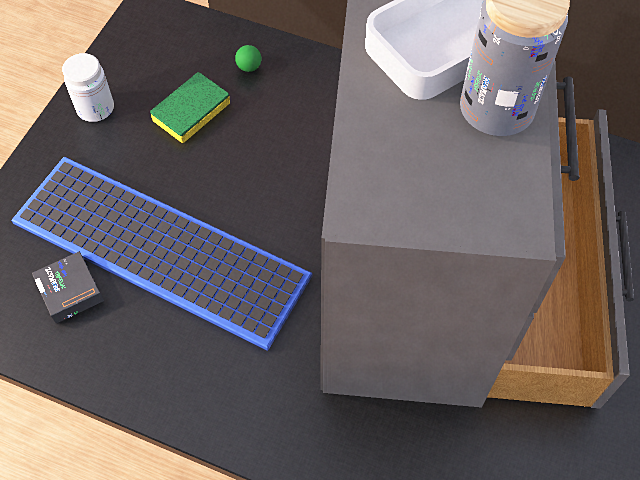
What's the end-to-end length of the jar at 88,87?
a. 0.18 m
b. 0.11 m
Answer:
b
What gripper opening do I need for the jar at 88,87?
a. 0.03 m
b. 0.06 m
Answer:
b
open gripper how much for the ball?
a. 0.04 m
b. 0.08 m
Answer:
a
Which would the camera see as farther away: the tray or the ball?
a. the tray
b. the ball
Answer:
b
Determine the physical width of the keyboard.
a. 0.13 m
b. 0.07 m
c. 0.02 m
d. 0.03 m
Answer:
a
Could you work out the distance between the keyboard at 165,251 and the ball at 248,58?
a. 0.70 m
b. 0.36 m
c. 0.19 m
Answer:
b
